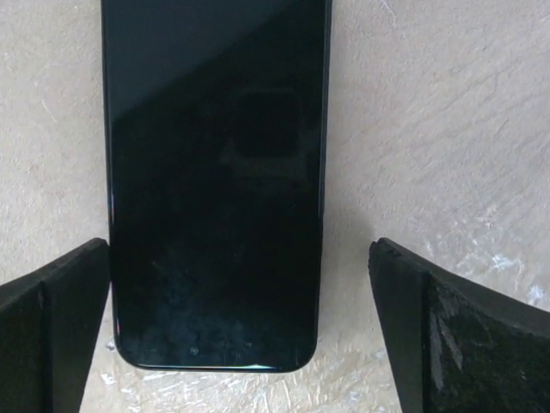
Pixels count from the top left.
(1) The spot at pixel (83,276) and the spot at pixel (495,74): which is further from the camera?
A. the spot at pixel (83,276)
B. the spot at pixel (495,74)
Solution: B.
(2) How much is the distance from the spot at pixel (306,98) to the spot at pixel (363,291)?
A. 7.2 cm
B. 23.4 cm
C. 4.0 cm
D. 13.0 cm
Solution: A.
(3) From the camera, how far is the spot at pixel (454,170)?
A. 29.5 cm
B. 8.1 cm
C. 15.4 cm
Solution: C.
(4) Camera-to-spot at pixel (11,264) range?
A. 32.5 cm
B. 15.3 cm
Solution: B.
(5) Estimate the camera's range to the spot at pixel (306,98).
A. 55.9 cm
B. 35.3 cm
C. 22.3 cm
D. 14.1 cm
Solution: D.
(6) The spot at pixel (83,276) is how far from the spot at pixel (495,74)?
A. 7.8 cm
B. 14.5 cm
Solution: B.
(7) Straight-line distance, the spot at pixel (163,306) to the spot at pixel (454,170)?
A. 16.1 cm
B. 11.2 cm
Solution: B.
